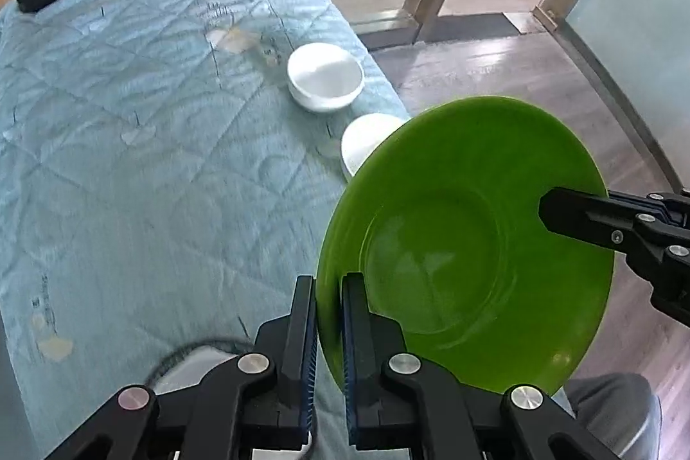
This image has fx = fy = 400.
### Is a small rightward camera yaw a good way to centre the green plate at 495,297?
yes

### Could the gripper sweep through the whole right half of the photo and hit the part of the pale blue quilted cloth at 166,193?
no

